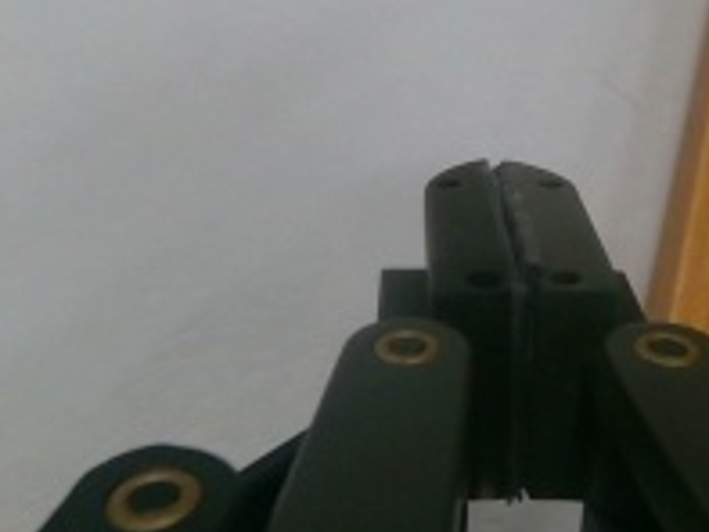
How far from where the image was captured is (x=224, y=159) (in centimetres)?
14.3

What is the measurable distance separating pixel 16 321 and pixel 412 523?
9.8 cm

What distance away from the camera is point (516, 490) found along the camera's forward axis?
8.4cm

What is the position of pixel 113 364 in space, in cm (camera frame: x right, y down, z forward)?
(-3.8, 1.6, 12.9)

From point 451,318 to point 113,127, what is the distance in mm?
91

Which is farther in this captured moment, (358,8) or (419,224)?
(358,8)

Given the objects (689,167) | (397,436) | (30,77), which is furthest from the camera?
(30,77)

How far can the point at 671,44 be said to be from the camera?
0.149 m

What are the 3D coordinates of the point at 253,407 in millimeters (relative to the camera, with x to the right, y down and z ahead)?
(-15, 22, 124)

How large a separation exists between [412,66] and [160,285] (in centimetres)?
6.2

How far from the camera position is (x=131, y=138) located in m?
0.147

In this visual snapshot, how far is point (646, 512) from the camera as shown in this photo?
0.067 metres

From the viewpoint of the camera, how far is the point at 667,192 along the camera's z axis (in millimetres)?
132

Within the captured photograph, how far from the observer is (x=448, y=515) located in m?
0.055

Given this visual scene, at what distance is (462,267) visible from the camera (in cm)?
8.5

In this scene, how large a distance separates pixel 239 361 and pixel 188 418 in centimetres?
1.1

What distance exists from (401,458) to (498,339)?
24 mm

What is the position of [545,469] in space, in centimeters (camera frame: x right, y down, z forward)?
(2.1, 2.2, 8.3)

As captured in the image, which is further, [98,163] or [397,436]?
[98,163]

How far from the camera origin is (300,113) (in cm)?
14.7

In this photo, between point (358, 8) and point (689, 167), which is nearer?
point (689, 167)

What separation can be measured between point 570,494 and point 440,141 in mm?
77

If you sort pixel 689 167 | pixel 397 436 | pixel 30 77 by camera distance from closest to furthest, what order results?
pixel 397 436 → pixel 689 167 → pixel 30 77
